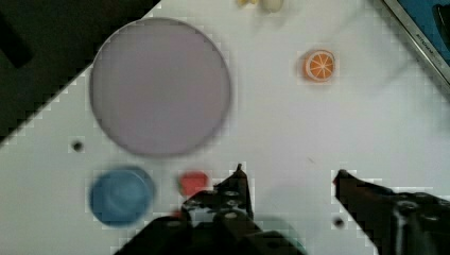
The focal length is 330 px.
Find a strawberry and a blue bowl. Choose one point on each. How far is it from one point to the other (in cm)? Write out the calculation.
Strawberry: at (192, 181), depth: about 58.3 cm
Blue bowl: at (121, 194), depth: about 57.8 cm
Gap in the image plane: about 12.6 cm
Depth gap = 58.3 - 57.8 = 0.5 cm
Distance = sqrt(gap in the image plane^2 + depth gap^2) = sqrt(12.6^2 + 0.5^2) = 12.6 cm
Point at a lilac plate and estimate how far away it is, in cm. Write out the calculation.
Pixel: (160, 85)
Opposite edges: (90, 87), (230, 87)
Size in the image = 230 - 90 = 140 px
Physical size: about 24.4 cm
Distance = focal length * physical size / size in the image = 330 * 24.4 / 140 = 57.5 cm
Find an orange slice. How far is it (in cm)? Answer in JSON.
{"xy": [319, 65], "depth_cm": 59.4}
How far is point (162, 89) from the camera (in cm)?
57.8
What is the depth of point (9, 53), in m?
1.276
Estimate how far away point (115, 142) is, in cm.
57.8
